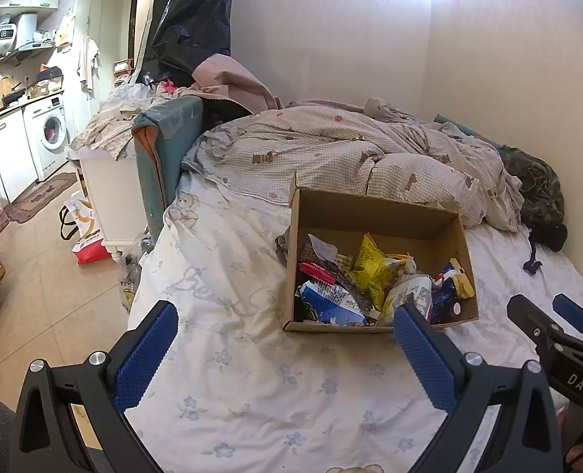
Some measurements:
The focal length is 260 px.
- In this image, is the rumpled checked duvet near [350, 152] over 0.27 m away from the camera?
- yes
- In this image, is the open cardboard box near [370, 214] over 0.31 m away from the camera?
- yes
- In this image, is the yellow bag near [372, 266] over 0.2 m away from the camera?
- yes
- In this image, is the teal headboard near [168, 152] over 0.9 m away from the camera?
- no
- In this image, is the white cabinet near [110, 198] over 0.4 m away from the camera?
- yes
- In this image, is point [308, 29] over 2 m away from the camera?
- no
